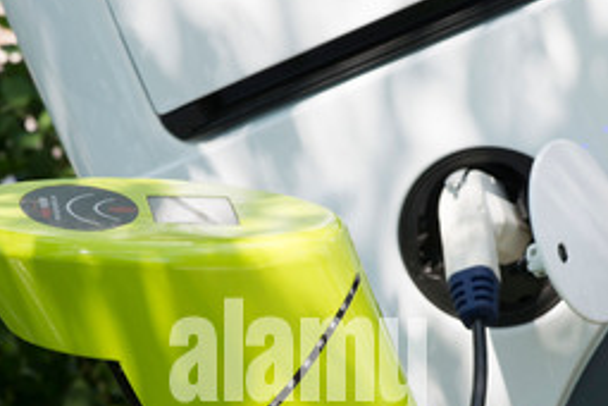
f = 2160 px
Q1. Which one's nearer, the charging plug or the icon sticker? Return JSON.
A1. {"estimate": "icon sticker"}

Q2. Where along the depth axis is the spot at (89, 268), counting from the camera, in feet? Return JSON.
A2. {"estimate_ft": 5.8}

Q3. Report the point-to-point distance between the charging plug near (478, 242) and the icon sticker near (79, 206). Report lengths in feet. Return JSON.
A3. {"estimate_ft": 1.9}

